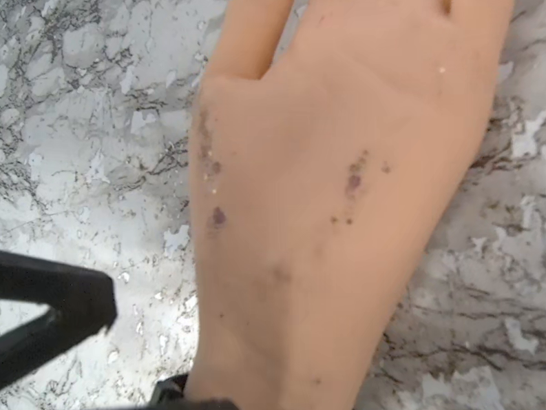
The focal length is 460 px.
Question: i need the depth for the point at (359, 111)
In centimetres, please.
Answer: ~10.6 centimetres

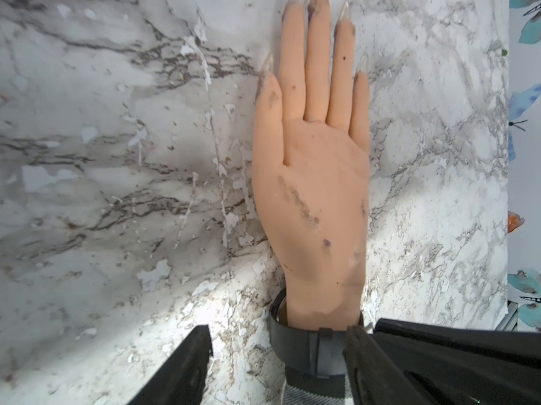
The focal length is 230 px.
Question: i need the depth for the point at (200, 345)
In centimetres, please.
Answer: ~8.1 centimetres

